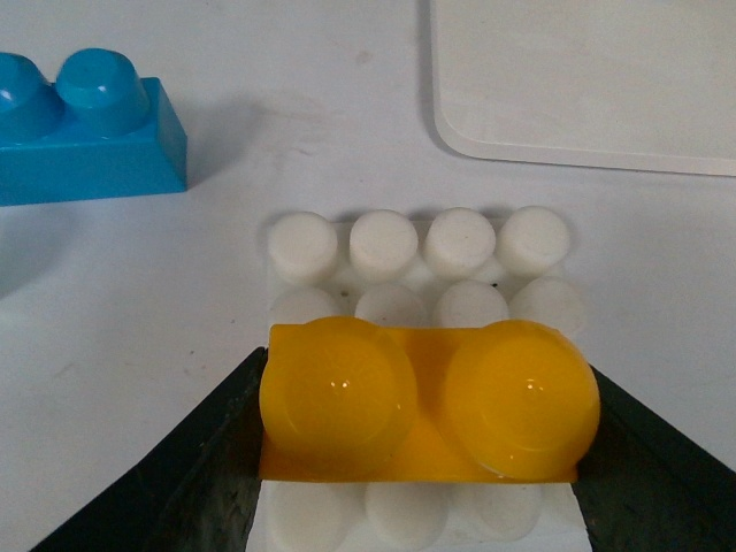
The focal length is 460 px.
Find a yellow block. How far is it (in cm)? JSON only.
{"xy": [495, 403], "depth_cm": 7.5}
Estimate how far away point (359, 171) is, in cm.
22.1
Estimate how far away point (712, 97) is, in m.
0.232
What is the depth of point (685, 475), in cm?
6.6
